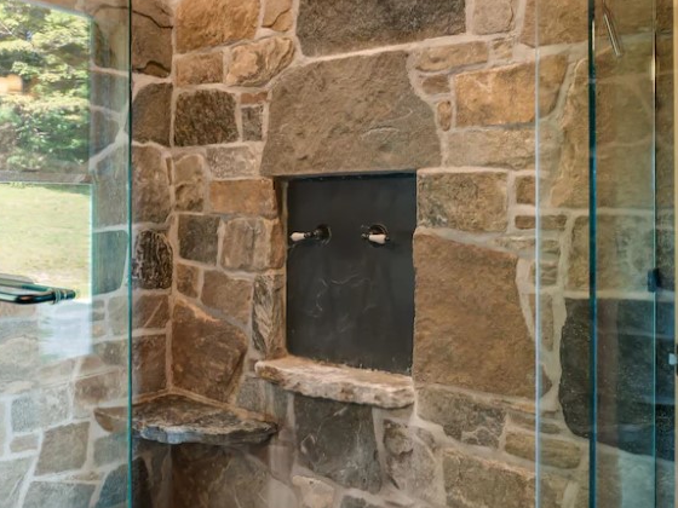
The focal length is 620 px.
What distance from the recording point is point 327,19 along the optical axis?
6.64 ft

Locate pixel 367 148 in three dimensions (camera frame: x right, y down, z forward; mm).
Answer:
(78, -336, 1974)

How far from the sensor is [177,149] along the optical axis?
7.72 feet

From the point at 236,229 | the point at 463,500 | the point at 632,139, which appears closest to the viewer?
the point at 632,139

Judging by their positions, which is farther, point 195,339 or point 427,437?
point 195,339

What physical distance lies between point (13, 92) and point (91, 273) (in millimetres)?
482

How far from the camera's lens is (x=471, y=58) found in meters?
1.79

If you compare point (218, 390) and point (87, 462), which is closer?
point (87, 462)

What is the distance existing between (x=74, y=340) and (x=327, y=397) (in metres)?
1.02

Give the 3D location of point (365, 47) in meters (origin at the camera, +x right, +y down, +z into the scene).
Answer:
(0.07, -0.65, 1.96)

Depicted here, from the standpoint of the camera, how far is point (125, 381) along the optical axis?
1069mm

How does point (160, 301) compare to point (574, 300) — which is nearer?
point (574, 300)

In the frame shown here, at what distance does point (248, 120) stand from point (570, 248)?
4.60ft

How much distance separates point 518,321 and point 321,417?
71 centimetres

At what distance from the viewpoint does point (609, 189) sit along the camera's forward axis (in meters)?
1.03

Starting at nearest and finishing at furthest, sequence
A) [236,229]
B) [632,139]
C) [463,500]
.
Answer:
[632,139] → [463,500] → [236,229]

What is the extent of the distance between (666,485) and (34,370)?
3.70 ft

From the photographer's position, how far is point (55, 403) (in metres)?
1.16

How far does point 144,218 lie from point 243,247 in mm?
377

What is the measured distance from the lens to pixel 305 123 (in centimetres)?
207

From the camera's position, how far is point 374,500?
2009 mm

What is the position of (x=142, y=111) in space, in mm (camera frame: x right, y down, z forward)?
(-694, -501, 2082)

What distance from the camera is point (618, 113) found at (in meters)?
1.03
